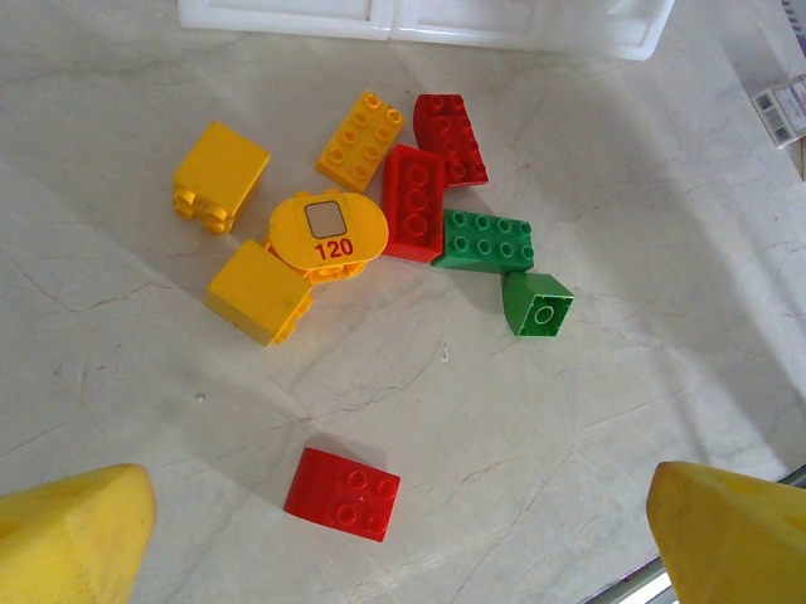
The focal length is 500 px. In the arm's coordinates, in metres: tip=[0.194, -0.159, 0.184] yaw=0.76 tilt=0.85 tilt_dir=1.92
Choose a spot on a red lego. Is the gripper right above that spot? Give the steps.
Red lego: at (340, 493)
Where the gripper would land: (255, 474)
Gap right in the image ≈ 0.038 m
Gap up in the image ≈ -0.010 m
Image right, in the arm's axes = (cos(yaw), sin(yaw)) = (cos(0.76), sin(0.76)) = (0.725, 0.689)
Image up, in the arm's axes = (-sin(yaw), cos(yaw)) = (-0.689, 0.725)
Move = gap right × image right + gap up × image up = 0.038 × (0.725, 0.689) + (-0.010) × (-0.689, 0.725) = (0.034, 0.019) m
New position = tip + move = (0.194, -0.159) + (0.034, 0.019) = (0.228, -0.140) m
Distance to move = √(0.034² + 0.019²) = 0.039 m
Lined up (within 0.02 m)? 0.039 ≥ 0.02, so no
